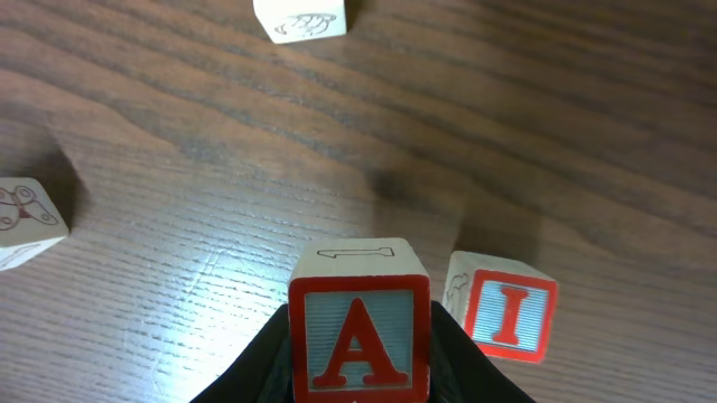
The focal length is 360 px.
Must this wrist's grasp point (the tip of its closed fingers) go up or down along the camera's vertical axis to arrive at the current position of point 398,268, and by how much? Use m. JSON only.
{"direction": "up", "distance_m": 0.020}

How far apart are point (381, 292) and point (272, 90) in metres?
0.108

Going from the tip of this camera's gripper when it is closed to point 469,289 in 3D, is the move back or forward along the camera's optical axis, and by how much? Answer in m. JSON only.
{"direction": "forward", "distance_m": 0.028}

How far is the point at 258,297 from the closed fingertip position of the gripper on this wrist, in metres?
0.074

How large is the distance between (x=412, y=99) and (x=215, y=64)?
0.274ft

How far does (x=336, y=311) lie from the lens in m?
0.074

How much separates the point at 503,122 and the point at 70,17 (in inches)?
7.35

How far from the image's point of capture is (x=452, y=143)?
15.1cm

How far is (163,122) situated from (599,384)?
0.714 feet

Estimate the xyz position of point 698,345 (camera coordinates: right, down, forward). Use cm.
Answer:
(14.5, 6.2, 15.3)

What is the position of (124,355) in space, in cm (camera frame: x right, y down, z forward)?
(-10.1, 6.9, 15.8)

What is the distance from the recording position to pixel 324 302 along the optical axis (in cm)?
7.4

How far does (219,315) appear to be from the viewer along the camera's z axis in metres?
0.157

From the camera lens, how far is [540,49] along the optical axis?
0.487ft

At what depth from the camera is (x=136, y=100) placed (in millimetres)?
152

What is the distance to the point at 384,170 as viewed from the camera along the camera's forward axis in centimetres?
15.2

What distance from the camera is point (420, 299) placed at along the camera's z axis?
0.244 feet

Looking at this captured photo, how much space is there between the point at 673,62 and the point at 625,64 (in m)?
0.019

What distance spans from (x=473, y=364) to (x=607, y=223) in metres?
0.124

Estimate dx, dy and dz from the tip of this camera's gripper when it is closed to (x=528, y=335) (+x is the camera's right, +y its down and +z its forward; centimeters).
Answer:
(5.9, 1.2, 2.9)

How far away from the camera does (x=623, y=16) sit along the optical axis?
147 mm

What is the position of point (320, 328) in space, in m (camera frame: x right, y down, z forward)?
(-0.007, 0.026, 0.074)
